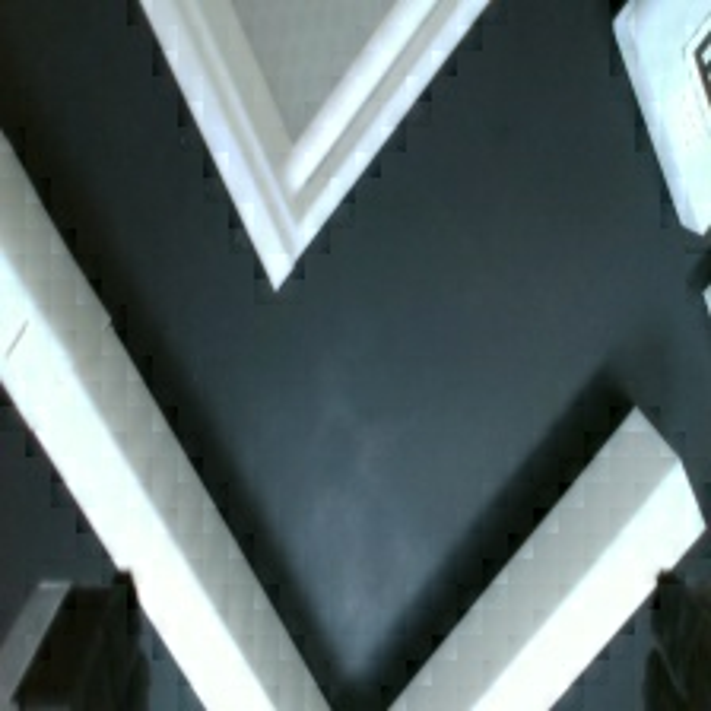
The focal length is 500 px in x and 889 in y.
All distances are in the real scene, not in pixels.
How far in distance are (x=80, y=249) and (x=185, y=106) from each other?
5.2 cm

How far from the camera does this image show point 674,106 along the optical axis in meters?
0.176

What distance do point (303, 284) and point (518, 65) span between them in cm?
9.3

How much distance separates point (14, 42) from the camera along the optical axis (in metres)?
0.179

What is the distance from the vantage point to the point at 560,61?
0.607 ft

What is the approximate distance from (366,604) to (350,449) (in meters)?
0.043

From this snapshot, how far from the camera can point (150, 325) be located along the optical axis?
0.650ft

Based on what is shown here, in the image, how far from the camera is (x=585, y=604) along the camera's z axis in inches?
7.43

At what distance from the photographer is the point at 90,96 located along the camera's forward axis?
0.600 feet

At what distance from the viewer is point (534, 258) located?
197 millimetres

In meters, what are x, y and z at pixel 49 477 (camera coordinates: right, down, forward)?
(-0.128, 0.030, 0.207)

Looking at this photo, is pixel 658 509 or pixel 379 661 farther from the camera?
pixel 379 661

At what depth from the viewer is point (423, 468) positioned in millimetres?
211

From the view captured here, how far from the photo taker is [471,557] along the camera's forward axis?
219mm

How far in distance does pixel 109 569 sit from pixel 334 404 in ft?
0.344

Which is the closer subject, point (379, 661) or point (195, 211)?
point (195, 211)

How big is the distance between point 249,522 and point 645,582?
0.513 feet

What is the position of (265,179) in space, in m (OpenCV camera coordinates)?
(-0.025, -0.025, 0.132)

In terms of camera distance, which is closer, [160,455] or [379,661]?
[160,455]

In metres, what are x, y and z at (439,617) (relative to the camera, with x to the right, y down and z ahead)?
(0.035, 0.067, 0.224)
